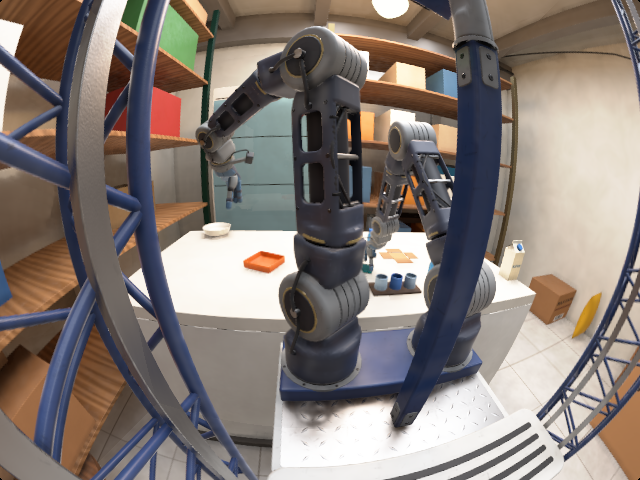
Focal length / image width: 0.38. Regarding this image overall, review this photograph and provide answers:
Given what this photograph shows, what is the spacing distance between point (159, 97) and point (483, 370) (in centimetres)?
226.4

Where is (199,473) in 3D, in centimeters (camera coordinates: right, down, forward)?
(-12.3, 23.9, 13.9)

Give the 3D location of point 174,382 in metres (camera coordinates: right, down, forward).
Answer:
(-0.586, 0.574, 0.724)

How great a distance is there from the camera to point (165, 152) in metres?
2.23

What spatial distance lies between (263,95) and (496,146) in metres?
0.34

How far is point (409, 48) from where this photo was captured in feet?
4.77

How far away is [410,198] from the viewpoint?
1.93m

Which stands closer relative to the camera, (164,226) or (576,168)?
(164,226)

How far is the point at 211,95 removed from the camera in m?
2.24

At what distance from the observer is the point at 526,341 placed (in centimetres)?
146.8

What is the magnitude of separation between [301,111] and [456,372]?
0.55 meters

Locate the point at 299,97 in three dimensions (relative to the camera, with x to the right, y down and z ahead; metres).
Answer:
(-0.027, -0.188, 0.277)

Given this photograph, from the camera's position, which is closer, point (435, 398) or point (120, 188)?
point (435, 398)

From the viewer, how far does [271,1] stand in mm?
1586

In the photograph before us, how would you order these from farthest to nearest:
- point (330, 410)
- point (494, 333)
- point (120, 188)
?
point (120, 188) > point (494, 333) > point (330, 410)

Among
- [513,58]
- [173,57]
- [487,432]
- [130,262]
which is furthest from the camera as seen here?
[513,58]

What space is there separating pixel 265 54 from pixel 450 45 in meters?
2.31

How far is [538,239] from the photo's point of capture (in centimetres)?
218.1

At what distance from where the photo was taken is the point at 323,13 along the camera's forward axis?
1.67 m

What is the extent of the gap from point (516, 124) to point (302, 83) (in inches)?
102.10

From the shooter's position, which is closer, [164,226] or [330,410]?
[330,410]

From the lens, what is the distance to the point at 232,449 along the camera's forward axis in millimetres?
128

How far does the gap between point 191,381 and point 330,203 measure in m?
0.24
